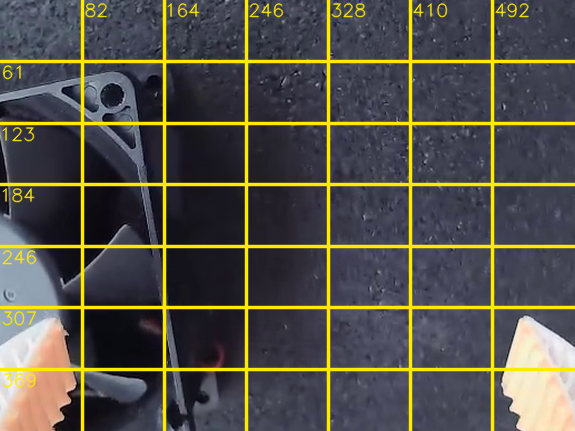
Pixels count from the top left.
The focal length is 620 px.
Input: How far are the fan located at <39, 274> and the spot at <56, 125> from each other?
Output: 3.2 centimeters
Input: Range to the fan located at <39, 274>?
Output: 12.2 centimeters
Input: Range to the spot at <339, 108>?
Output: 13.7 centimeters
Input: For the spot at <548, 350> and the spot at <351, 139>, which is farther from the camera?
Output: the spot at <351, 139>
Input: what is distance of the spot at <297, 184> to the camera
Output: 14.3 centimeters
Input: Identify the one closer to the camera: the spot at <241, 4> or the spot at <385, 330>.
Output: the spot at <241, 4>
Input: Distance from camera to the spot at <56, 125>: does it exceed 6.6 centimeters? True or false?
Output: true
